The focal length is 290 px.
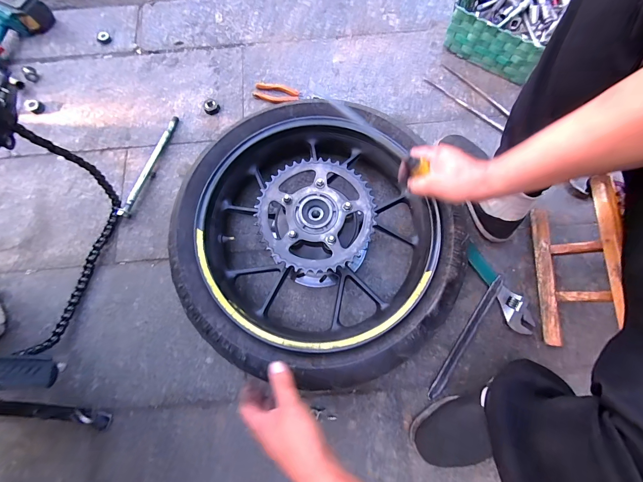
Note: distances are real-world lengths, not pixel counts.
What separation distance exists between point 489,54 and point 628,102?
0.577 metres

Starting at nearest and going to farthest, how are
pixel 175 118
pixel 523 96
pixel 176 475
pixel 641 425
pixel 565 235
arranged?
pixel 641 425
pixel 523 96
pixel 176 475
pixel 565 235
pixel 175 118

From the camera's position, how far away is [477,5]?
2.660 ft

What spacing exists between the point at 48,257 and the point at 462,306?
94.6 centimetres

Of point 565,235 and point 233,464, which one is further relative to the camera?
point 565,235

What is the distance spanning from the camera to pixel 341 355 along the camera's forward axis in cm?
48.1

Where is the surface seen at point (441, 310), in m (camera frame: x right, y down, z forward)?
(0.206, 0.120, 0.500)

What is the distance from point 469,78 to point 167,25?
0.878m

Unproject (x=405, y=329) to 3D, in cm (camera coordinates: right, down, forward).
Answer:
(14.1, 15.1, 48.9)

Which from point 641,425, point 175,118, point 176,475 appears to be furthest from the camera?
point 175,118

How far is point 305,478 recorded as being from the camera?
1.028 feet

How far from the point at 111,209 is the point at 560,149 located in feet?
2.843

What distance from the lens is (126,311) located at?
63.0 centimetres

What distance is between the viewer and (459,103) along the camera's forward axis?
2.477 feet

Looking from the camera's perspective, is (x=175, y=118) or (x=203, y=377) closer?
(x=203, y=377)

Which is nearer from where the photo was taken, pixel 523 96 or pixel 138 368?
pixel 523 96

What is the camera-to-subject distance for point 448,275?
51.1 centimetres

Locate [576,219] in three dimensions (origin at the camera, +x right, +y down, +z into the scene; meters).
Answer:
(0.582, -0.050, 0.663)

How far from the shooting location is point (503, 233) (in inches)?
24.75

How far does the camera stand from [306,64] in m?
0.800

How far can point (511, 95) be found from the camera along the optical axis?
75.7cm

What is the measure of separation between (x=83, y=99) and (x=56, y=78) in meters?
0.124

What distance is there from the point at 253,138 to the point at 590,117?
1.709 feet
